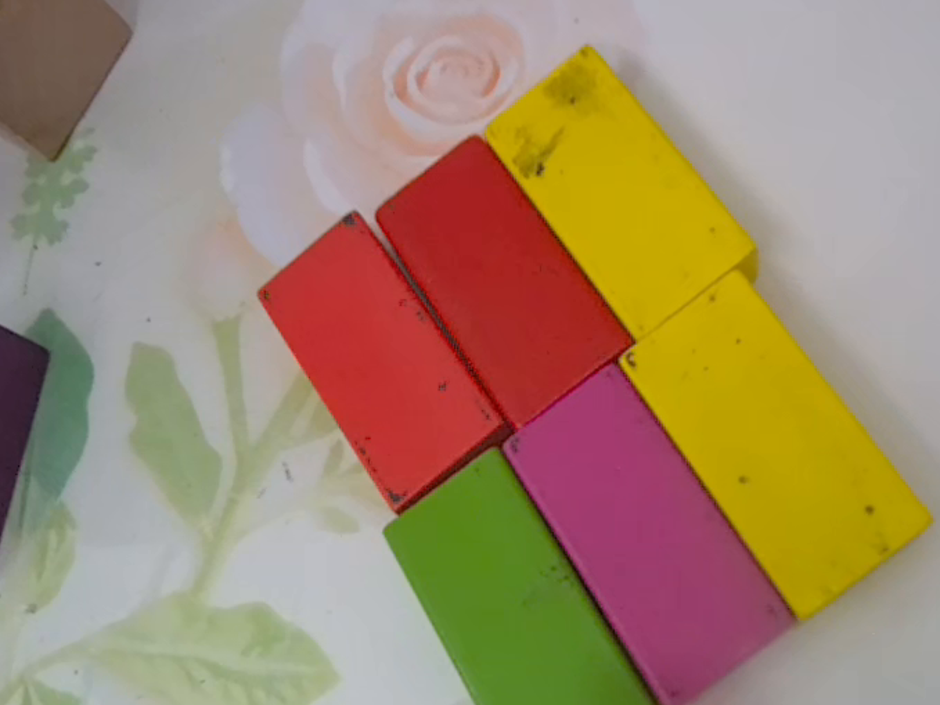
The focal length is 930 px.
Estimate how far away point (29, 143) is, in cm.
24.3
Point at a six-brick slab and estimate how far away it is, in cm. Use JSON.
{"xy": [595, 420], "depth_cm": 18.8}
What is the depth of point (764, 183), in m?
0.206
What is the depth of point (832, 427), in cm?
17.7
